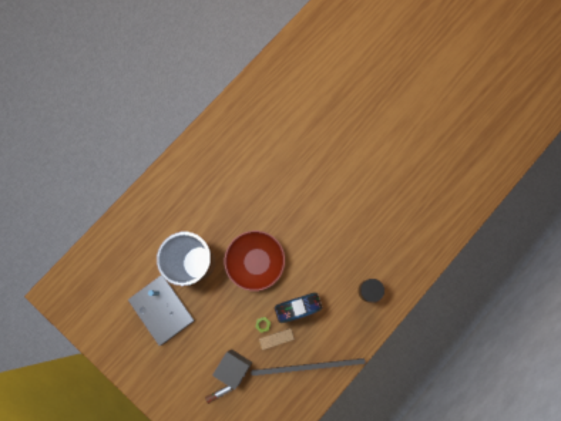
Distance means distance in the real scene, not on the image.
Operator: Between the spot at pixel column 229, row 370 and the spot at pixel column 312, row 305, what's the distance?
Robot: around 190 millimeters
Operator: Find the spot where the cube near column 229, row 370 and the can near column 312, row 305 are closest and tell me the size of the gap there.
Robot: around 93 millimeters
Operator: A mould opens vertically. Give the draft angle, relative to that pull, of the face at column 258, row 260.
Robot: around 90 deg
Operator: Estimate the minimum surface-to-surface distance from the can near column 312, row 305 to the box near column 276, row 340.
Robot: around 16 millimeters
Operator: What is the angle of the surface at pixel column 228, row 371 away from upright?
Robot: around 90 deg
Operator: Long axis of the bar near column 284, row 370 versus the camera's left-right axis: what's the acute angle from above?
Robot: around 5 deg
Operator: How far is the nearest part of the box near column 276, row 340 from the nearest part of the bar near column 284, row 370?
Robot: around 35 millimeters
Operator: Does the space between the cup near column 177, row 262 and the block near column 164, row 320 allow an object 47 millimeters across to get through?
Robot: no
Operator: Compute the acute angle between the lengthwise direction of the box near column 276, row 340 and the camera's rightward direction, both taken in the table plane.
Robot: around 17 deg
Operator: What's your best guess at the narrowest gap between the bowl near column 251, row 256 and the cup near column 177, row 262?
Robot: around 20 millimeters
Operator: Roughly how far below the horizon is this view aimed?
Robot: around 79 deg
